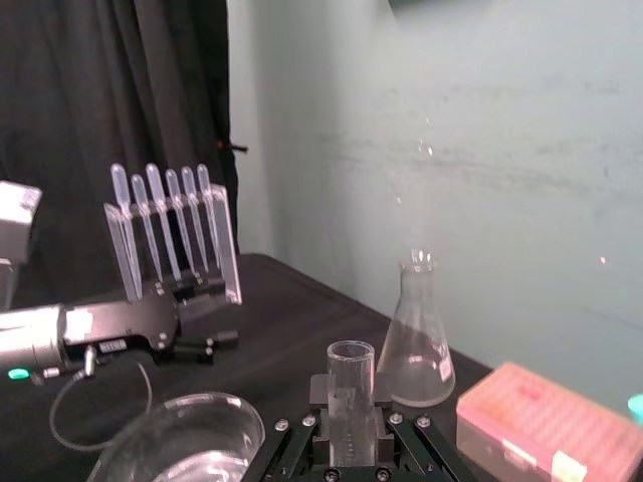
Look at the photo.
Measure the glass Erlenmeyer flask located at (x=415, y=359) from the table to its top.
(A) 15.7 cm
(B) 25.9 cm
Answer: A
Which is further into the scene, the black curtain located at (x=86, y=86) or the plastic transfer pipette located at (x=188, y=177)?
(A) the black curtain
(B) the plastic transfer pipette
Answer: A
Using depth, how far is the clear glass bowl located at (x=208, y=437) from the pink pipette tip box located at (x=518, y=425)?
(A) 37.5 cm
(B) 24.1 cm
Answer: B
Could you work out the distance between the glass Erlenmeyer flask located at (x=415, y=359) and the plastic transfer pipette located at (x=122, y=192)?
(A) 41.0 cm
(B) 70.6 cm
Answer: A
